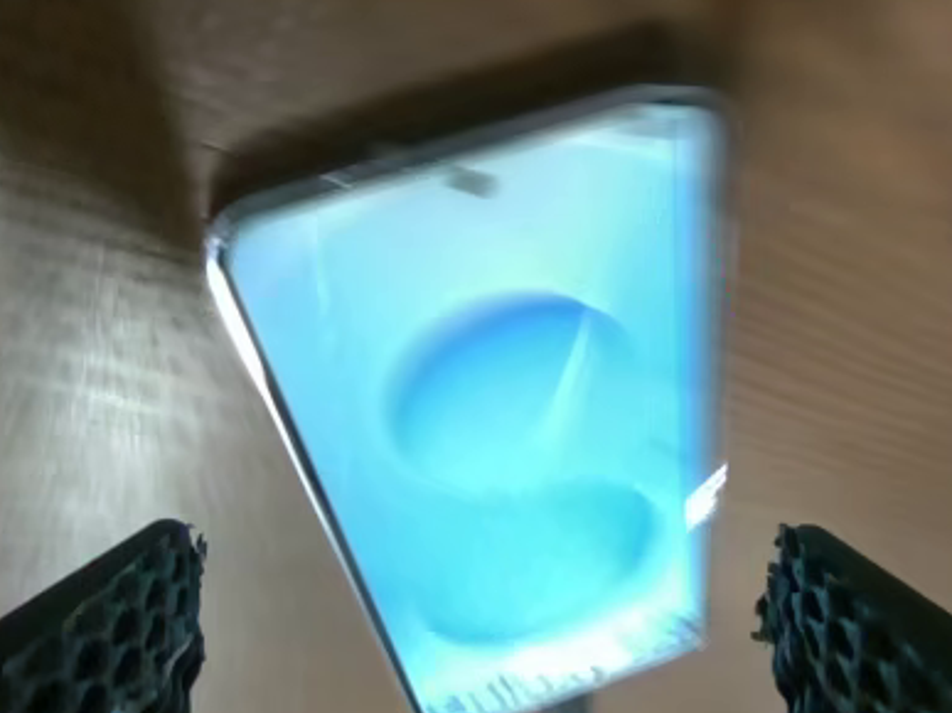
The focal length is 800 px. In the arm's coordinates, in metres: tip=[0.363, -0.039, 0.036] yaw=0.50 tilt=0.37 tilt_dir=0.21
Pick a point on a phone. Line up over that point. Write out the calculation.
Phone: pixel (466, 283)
Where the gripper would land: (389, 378)
Gap right in the image ≈ 0.013 m
Gap up in the image ≈ 0.015 m
Image right, in the arm's axes = (cos(yaw), sin(yaw)) = (cos(0.50), sin(0.50)) = (0.878, 0.479)
Image up, in the arm's axes = (-sin(yaw), cos(yaw)) = (-0.479, 0.878)
Move = gap right * image right + gap up * image up = 0.013 * (0.878, 0.479) + 0.015 * (-0.479, 0.878) = (0.004, 0.019) m
Target = tip + move = (0.363, -0.039) + (0.004, 0.019) = (0.367, -0.020) m
Length of the move = sqrt(0.004^2 + 0.019^2) = 0.019 m
Already lined up (within 0.02 m)? 0.019 < 0.02, so yes
